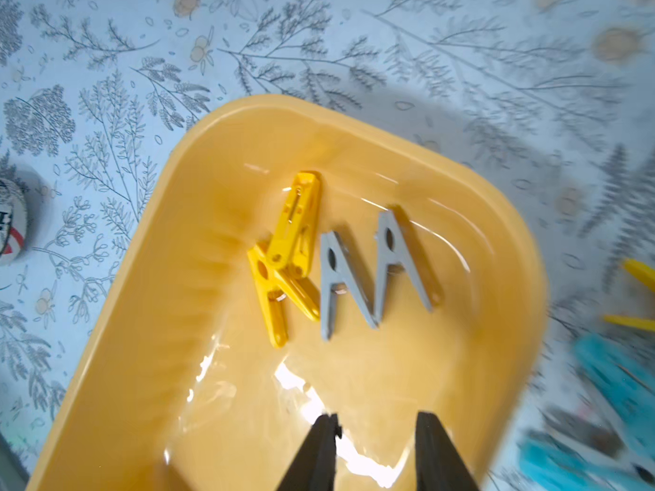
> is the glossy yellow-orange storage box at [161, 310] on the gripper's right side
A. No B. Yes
A. No
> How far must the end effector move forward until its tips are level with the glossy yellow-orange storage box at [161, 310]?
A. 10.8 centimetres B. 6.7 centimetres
B. 6.7 centimetres
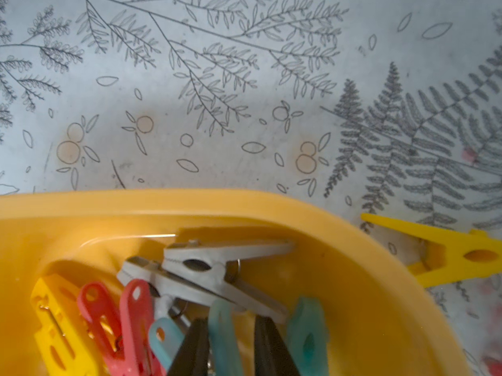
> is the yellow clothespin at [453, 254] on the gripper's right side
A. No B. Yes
B. Yes
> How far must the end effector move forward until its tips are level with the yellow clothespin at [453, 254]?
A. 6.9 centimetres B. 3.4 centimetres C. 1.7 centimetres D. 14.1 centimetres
C. 1.7 centimetres
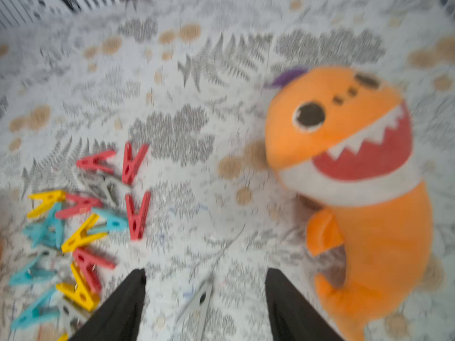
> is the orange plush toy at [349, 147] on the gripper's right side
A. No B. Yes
B. Yes
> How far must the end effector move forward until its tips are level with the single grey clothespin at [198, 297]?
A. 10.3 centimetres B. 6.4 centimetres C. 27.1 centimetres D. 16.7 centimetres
B. 6.4 centimetres
